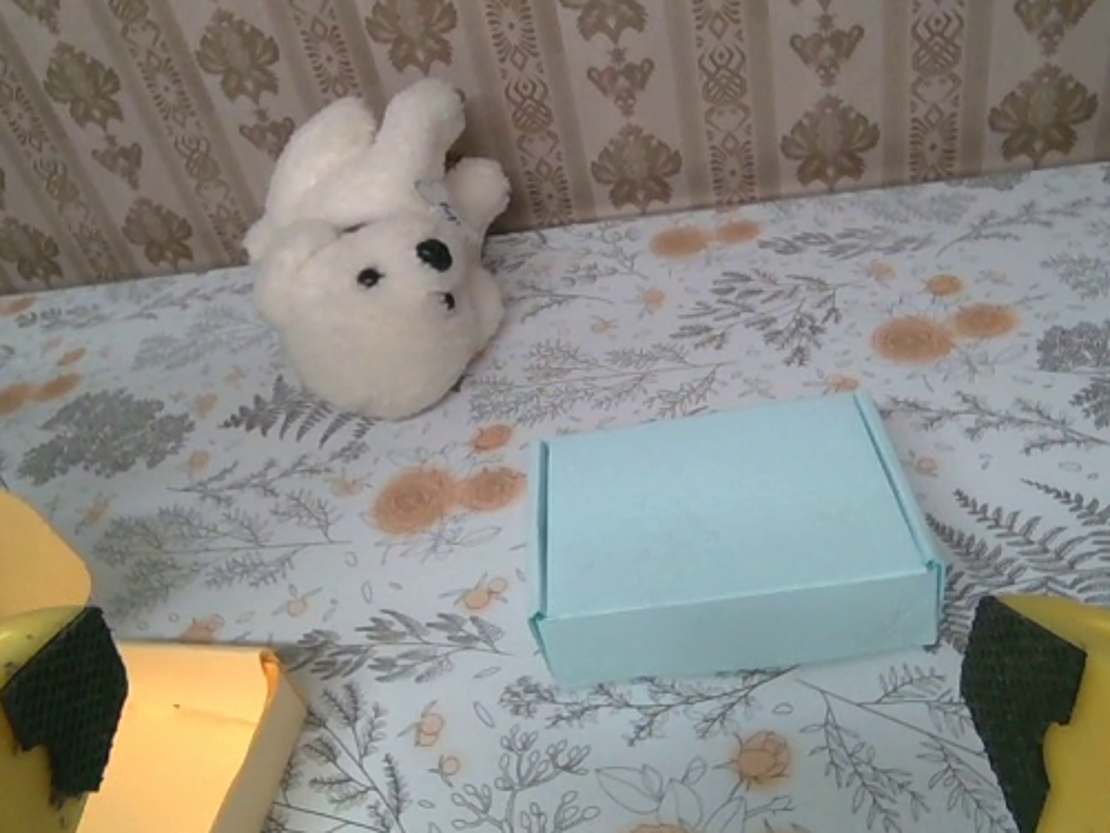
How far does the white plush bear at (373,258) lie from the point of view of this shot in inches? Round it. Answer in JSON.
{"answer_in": 19}
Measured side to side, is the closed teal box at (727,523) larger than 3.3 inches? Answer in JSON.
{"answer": true}
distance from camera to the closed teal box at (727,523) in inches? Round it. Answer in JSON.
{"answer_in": 13}
